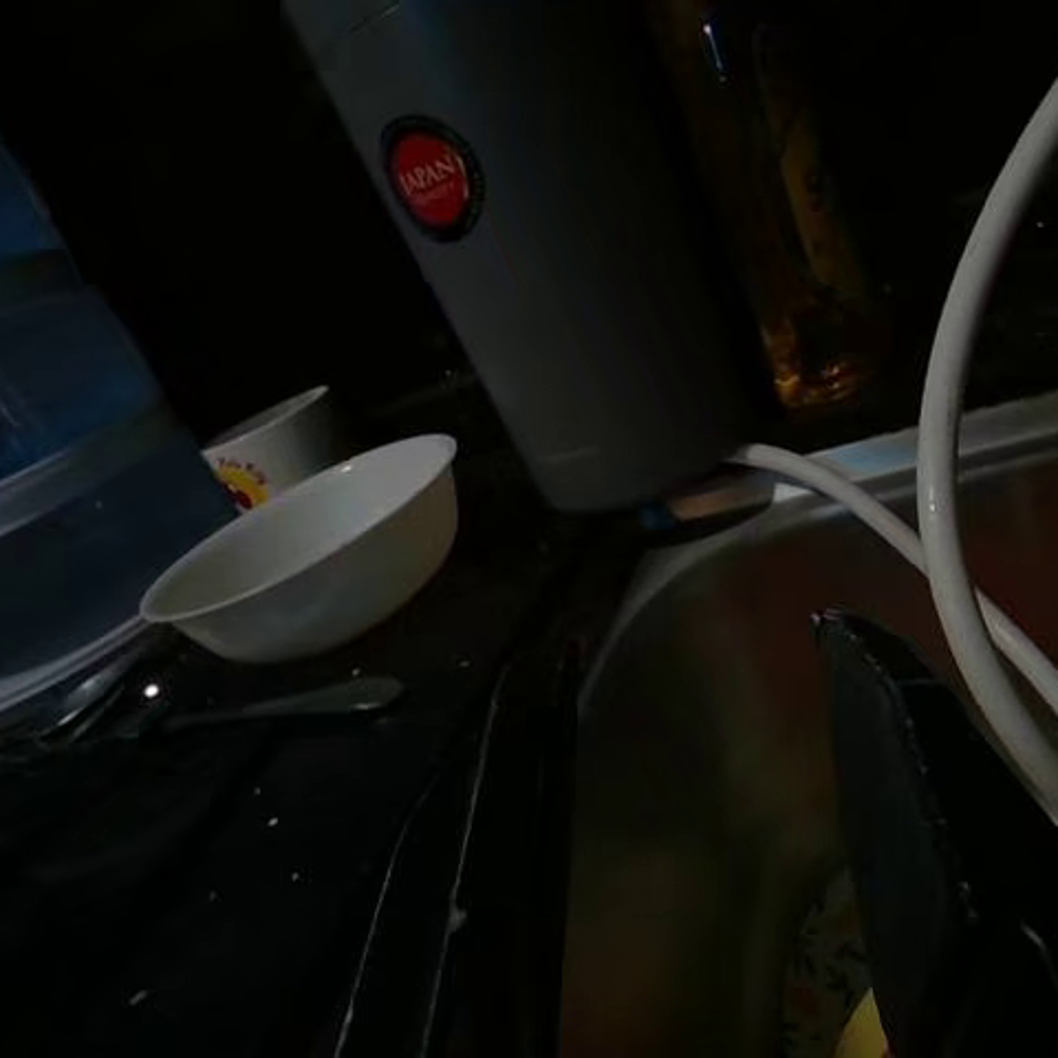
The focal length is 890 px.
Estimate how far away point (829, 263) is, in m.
0.40
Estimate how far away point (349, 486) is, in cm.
49.0
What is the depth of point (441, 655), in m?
0.35
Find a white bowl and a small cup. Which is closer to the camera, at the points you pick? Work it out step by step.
White bowl: at (307, 571), depth ≈ 35.1 cm
Small cup: at (283, 446), depth ≈ 53.7 cm
Compare the depths: 35.1 < 53.7
Closer: white bowl
